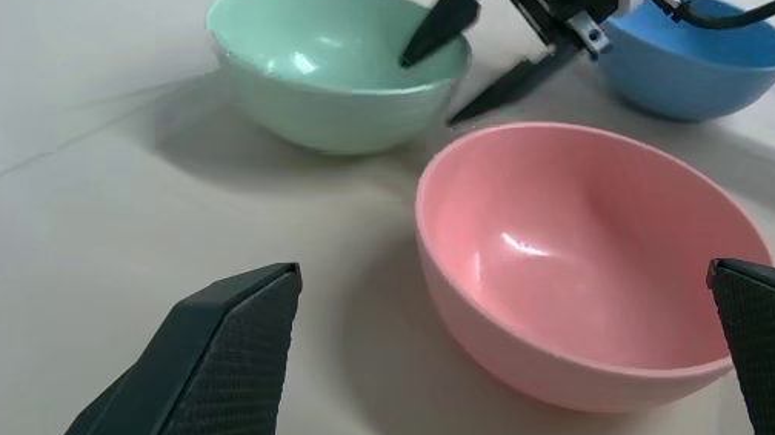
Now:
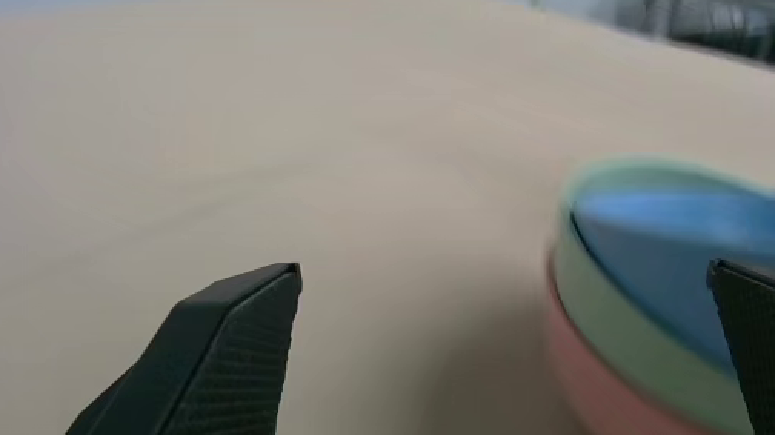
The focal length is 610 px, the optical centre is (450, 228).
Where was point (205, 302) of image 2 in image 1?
on the gripper
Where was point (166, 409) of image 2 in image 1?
on the gripper
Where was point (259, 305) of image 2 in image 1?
on the gripper
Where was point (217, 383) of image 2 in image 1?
on the gripper
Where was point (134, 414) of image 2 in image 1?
on the gripper
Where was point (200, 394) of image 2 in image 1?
on the gripper
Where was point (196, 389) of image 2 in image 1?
on the gripper
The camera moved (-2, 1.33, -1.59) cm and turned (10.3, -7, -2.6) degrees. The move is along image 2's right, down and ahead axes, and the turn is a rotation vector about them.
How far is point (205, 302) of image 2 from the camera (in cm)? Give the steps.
Match in image 1: it moves with the camera, so can't triangulate
Depth by eye ~ 7.7 cm
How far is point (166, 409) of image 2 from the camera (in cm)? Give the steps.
Match in image 1: it moves with the camera, so can't triangulate
Depth by eye ~ 6.0 cm
